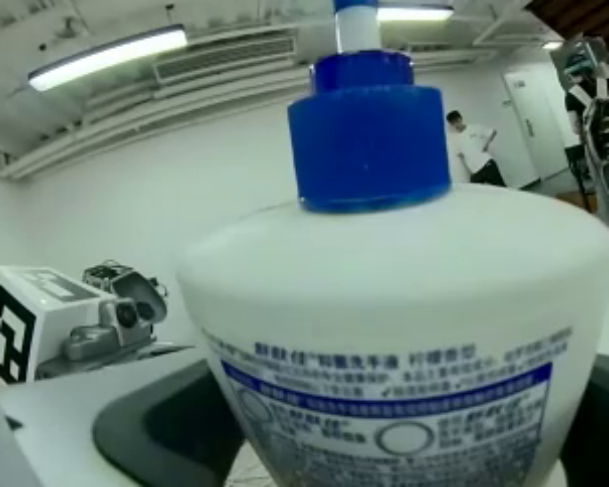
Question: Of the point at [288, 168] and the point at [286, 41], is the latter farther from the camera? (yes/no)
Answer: No

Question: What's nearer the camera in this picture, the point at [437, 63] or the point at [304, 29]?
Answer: For the point at [437, 63] versus the point at [304, 29], closer to the camera is the point at [304, 29].

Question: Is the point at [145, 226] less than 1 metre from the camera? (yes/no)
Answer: No

